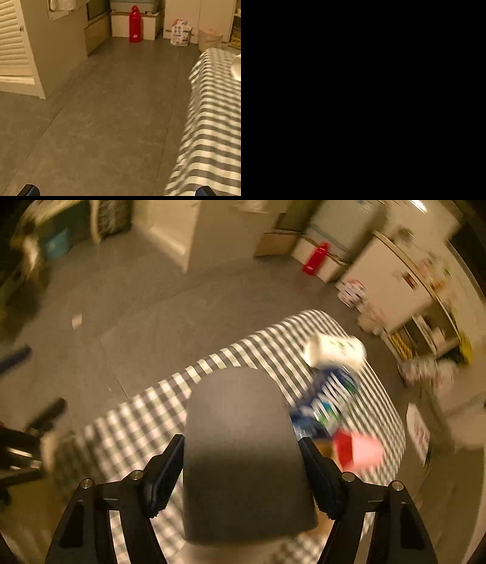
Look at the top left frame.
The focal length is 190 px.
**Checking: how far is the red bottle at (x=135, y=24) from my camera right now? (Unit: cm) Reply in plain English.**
The red bottle at (x=135, y=24) appears at a camera distance of 180.8 centimetres.

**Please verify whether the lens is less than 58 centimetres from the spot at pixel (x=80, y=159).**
No.

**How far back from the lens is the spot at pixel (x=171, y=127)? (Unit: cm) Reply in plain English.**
The camera sees the spot at pixel (x=171, y=127) at a depth of 95.5 centimetres.

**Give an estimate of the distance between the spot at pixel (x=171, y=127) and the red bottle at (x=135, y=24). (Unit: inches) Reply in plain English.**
The vector from the spot at pixel (x=171, y=127) to the red bottle at (x=135, y=24) has a length of 48.8 inches.

